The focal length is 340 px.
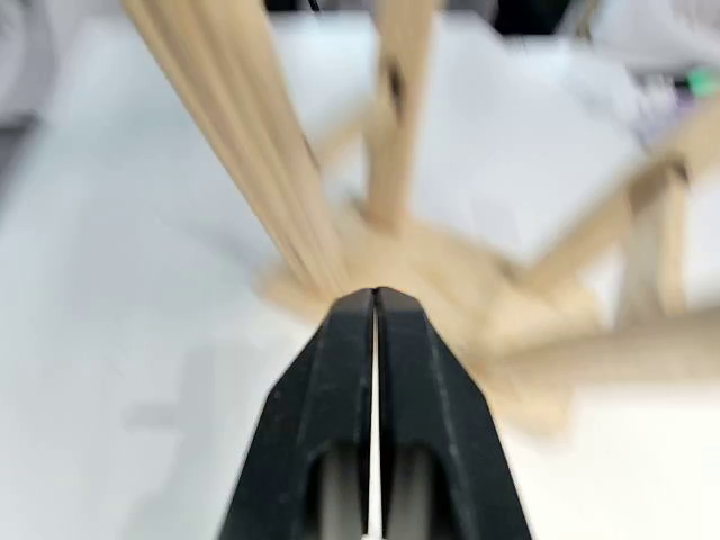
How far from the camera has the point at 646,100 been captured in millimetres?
498

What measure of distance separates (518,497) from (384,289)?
0.172 feet

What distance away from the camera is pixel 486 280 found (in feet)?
0.978

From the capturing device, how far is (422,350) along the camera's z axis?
67 millimetres

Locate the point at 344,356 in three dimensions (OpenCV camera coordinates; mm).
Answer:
(-4, 14, 67)

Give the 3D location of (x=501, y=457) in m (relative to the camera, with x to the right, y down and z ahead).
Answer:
(0.022, 0.028, 0.056)

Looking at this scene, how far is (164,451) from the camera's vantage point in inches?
7.78

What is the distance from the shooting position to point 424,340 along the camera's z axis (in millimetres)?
69

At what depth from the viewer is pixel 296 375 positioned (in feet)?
0.215

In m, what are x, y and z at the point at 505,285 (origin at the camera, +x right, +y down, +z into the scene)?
(0.122, 0.000, 0.298)

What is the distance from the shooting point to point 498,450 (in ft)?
0.187

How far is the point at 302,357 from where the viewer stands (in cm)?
6.9

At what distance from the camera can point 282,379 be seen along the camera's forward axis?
0.065 m
